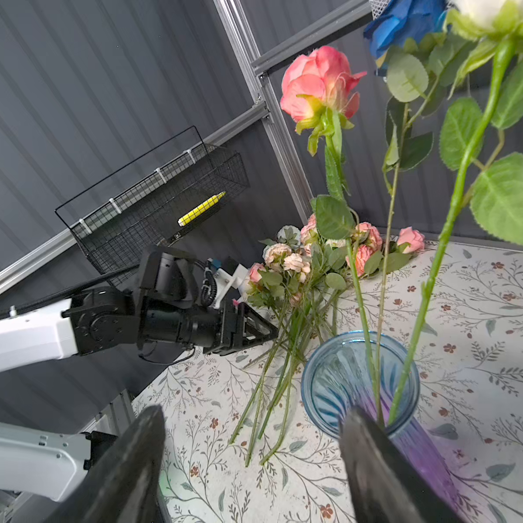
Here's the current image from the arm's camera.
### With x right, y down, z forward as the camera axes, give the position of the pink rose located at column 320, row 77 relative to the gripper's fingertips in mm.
(62, -204, 177)

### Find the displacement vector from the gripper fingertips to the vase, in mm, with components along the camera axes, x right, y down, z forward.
(83, 71, 192)

